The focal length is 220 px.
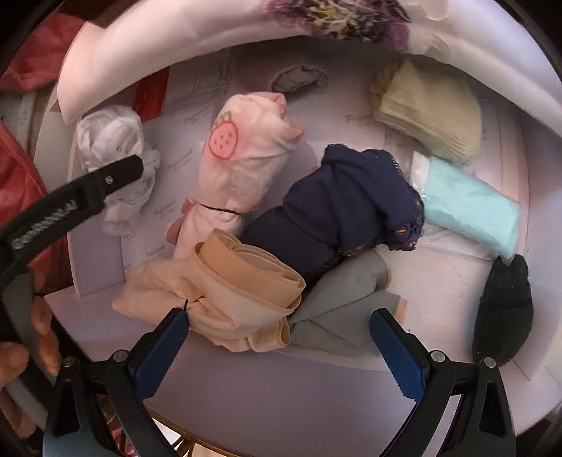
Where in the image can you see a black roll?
(502, 316)

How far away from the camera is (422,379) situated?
2.27 inches

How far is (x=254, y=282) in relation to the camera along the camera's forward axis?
0.387ft

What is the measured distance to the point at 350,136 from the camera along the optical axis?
15.2 cm

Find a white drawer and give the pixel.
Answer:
(351, 373)

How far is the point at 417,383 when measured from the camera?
6.0 cm

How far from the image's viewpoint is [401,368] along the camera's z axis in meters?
0.075

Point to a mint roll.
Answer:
(471, 207)

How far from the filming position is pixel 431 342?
151 mm

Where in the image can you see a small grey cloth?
[299, 79]

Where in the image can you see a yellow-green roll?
(429,113)

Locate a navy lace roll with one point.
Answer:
[344,207]
